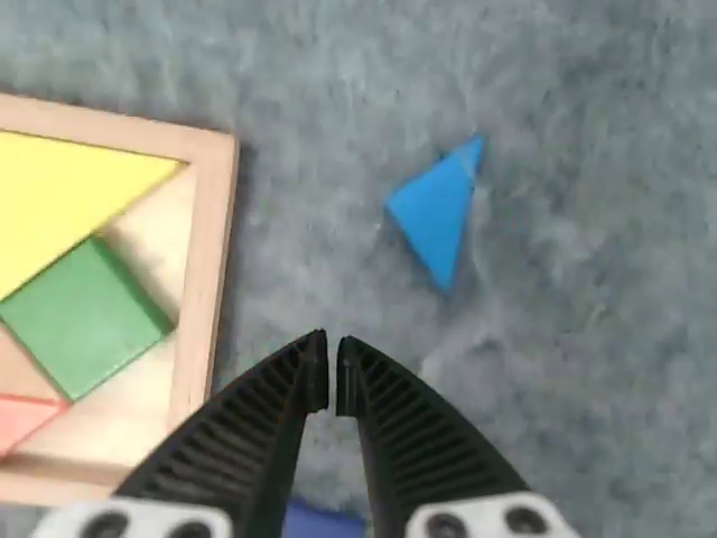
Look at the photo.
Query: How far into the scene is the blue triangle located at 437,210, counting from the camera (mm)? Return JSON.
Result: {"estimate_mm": 154}
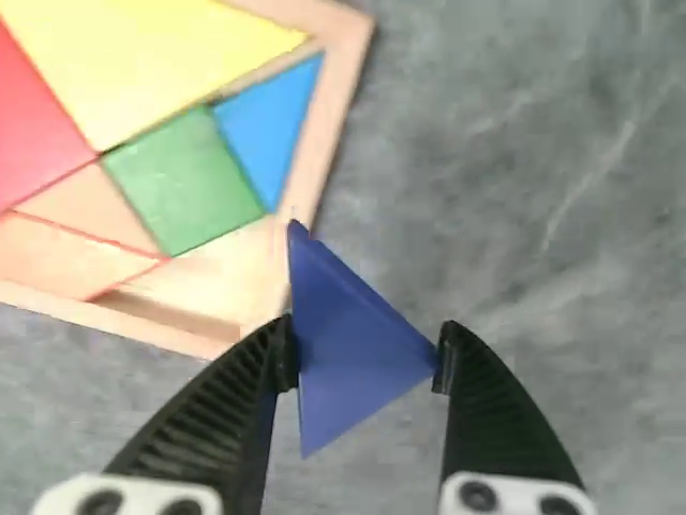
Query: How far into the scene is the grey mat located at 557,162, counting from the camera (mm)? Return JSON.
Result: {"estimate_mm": 151}
